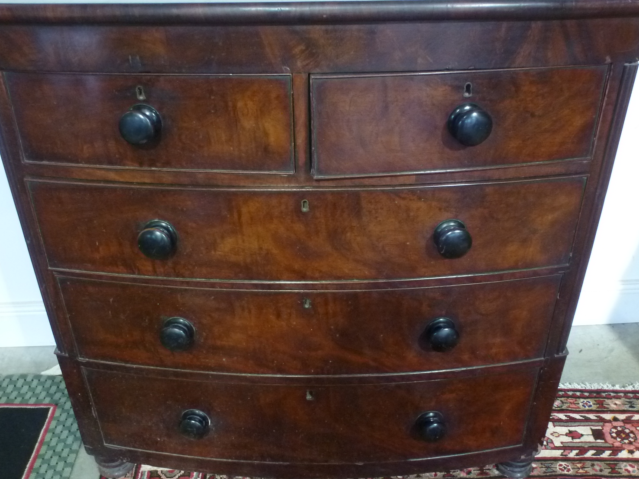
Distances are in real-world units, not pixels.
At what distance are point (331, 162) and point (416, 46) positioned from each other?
192 millimetres

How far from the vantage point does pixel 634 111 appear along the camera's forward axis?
1.50m

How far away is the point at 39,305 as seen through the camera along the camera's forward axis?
167 centimetres

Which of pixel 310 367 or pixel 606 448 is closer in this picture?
pixel 310 367

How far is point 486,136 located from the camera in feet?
2.79

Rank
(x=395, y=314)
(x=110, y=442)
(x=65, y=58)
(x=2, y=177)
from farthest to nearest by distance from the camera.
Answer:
(x=2, y=177) > (x=110, y=442) > (x=395, y=314) > (x=65, y=58)

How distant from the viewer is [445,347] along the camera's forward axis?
1023mm

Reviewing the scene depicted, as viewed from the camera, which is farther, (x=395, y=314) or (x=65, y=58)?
(x=395, y=314)

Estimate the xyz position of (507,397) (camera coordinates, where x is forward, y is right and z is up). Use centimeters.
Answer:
(115, 36, -30)

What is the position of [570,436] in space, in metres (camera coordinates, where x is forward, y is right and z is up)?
(1.44, 0.59, -0.47)

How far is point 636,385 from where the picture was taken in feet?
5.19

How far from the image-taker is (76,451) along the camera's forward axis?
1.41 m

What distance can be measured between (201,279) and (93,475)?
661 mm

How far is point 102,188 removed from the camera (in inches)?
36.4

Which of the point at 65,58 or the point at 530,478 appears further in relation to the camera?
the point at 530,478

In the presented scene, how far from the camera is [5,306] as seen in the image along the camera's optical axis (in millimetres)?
1672

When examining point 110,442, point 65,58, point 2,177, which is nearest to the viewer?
point 65,58

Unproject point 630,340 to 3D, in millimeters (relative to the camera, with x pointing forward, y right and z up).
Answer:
(1750, 887, -288)

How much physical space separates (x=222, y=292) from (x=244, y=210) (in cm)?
16

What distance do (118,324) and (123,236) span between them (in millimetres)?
188

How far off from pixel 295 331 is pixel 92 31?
55 centimetres

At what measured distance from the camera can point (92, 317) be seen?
3.49 ft

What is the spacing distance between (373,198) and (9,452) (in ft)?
3.59
